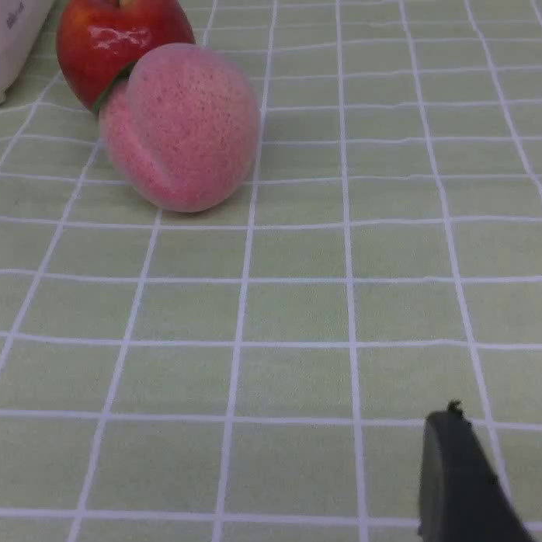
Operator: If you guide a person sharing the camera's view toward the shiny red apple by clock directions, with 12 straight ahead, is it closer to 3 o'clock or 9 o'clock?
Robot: 9 o'clock
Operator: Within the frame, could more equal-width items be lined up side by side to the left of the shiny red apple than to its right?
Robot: no
